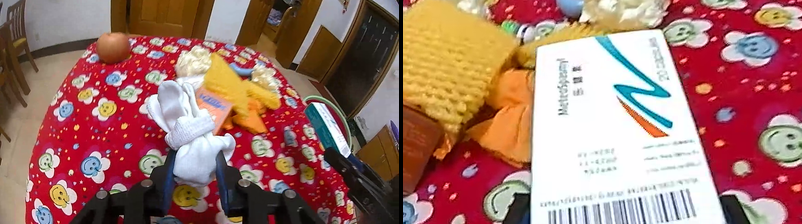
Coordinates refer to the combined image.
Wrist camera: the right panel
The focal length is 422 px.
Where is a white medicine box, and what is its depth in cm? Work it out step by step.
Location: (620, 144)
Edges: (532, 167), (702, 147)
Apparent span = sqrt((702 - 532)^2 + (167 - 147)^2) = 171 px
True span ≈ 4.7 cm
Distance from the camera = focal length * true span / apparent span = 422 * 4.7 / 171 = 11.6 cm
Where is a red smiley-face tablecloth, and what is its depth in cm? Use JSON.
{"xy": [795, 171], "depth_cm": 19.3}
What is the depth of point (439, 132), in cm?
22.6
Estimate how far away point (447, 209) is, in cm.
20.8
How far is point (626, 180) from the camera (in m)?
0.108
